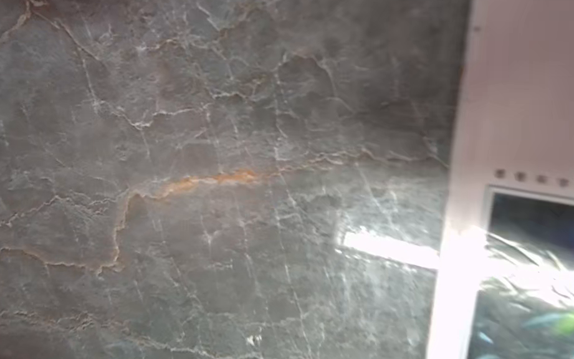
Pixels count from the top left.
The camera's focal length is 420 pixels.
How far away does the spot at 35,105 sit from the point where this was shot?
242 millimetres.
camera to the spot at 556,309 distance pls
130 millimetres.
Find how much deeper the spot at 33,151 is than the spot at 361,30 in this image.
106 millimetres.
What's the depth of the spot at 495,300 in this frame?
139 millimetres.
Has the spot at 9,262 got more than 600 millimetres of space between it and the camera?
Nope.
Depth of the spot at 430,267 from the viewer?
150 millimetres.
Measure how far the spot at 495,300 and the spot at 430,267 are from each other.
25 millimetres.
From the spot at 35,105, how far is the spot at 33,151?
24 millimetres.
